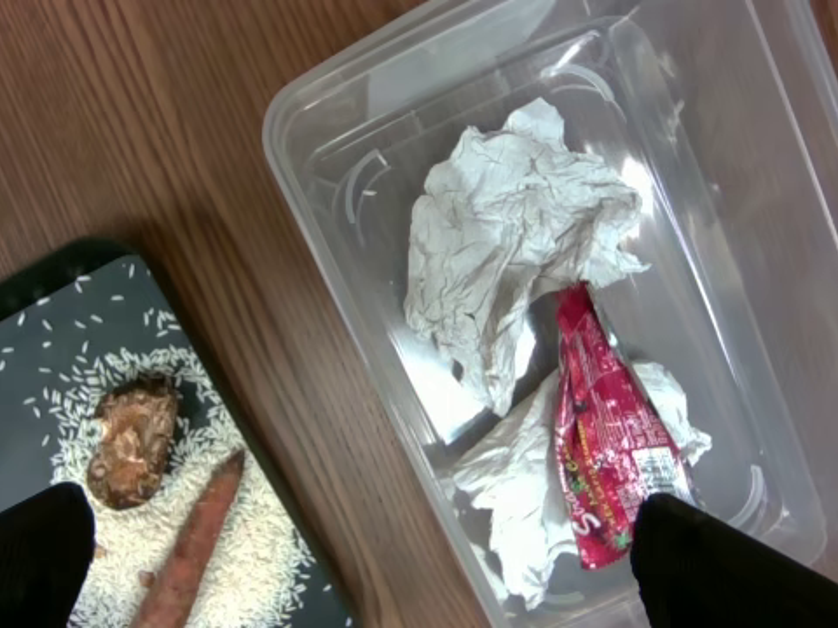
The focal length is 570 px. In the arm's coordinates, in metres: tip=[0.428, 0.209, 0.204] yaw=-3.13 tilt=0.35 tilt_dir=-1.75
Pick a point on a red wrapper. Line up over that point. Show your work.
Red wrapper: pixel (617, 452)
Where the gripper would land: (336, 332)
Offset right in the picture ≈ 0.133 m
Offset up in the picture ≈ -0.051 m
Picture right, in the arm's axes = (cos(yaw), sin(yaw)) = (cos(-3.13), sin(-3.13)) = (-1.000, -0.012)
Picture up, in the arm's axes = (-sin(yaw), cos(yaw)) = (0.012, -1.000)
Move = offset right * picture right + offset up * picture up = 0.133 * (-1.000, -0.012) + (-0.051) * (0.012, -1.000) = (-0.134, 0.049) m
New position = tip + move = (0.428, 0.209) + (-0.134, 0.049) = (0.294, 0.258) m
Length of the move = sqrt((-0.134)^2 + 0.049^2) = 0.143 m
Lined up before the move (within 0.02 m)? 0.143 >= 0.02, so no
